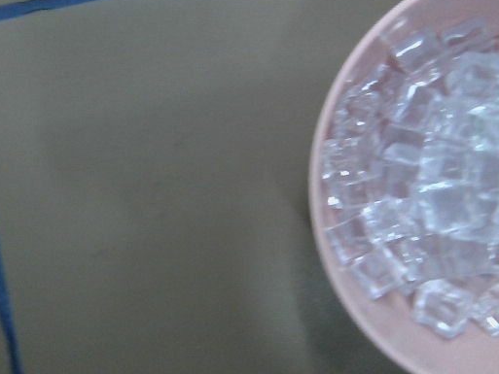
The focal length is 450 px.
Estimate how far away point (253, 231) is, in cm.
30.0
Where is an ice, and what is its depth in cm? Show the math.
Pixel: (442, 306)
Opposite edges: (415, 295), (467, 319)
Apparent span = sqrt((467 - 415)**2 + (319 - 295)**2) = 57 px
Real span ~ 3.0 cm
Distance = focal length * real span / apparent span = 450 * 3.0 / 57 = 23.7 cm
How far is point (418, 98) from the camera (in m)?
0.246
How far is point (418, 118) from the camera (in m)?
0.247
